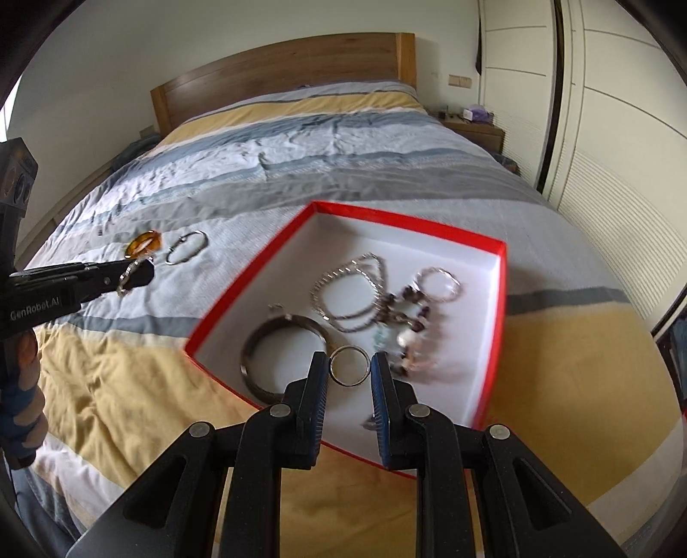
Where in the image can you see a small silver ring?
(350, 365)

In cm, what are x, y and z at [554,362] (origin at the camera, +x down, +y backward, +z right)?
(5.8, -16.4, 16.9)

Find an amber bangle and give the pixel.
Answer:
(143, 243)

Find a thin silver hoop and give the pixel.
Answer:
(186, 247)

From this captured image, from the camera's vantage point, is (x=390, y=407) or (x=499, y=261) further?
(x=499, y=261)

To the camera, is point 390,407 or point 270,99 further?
point 270,99

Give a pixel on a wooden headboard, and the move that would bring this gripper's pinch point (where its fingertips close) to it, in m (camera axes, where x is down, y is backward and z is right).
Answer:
(279, 72), offset (-1.427, -1.075, -0.444)

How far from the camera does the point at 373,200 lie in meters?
0.345

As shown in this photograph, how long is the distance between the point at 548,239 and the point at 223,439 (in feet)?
1.265

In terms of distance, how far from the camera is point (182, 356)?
203 millimetres

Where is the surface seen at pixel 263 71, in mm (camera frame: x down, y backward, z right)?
(-1412, -1185, -548)

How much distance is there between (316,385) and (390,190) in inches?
13.27

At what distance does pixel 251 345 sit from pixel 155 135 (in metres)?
2.197

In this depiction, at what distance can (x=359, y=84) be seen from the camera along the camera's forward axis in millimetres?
1143

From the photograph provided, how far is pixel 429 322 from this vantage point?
0.685 ft

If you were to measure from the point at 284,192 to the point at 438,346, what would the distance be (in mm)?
330

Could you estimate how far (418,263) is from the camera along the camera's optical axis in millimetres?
253

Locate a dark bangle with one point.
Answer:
[253,378]

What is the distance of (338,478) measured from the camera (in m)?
0.136

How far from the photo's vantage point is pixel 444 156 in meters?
0.488

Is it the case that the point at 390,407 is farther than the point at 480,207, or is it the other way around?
the point at 480,207

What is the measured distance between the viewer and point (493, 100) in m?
1.204
